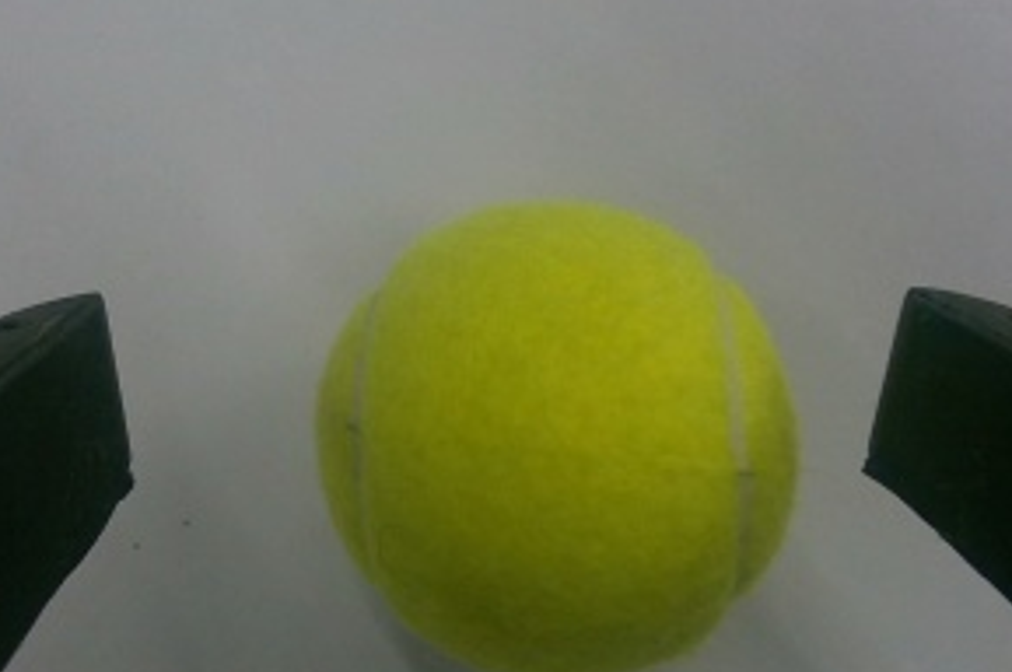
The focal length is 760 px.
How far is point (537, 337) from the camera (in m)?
0.083
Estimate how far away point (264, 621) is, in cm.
14.0
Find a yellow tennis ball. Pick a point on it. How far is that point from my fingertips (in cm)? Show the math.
Where the fingertips would meet: at (503, 376), depth: about 11.2 cm
Yellow tennis ball: at (558, 439), depth: about 8.0 cm
Ahead = object depth - fingertip depth = 8.0 - 11.2 = -3.2 cm
Right of the fingertips: about 0.3 cm
Down from the fingertips: about 0.5 cm
Distance = sqrt(ahead^2 + right^2 + down^2) = sqrt((-3.2)^2 + 0.3^2 + 0.5^2) = 3.3 cm
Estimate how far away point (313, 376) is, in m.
0.148
